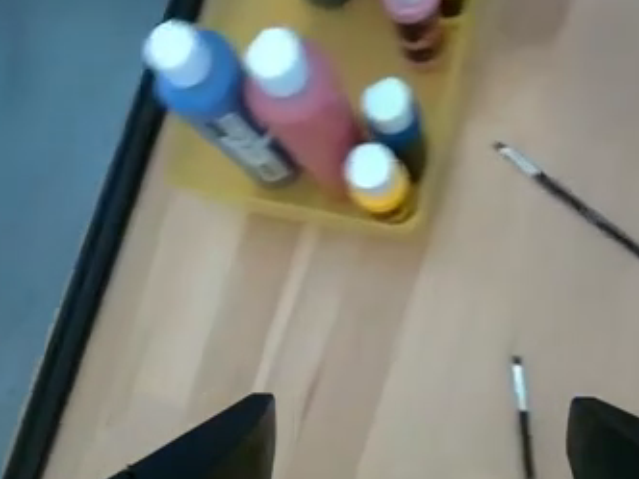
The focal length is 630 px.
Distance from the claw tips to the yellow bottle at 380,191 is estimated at 27.1 centimeters.
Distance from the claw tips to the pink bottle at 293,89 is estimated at 25.6 centimeters.
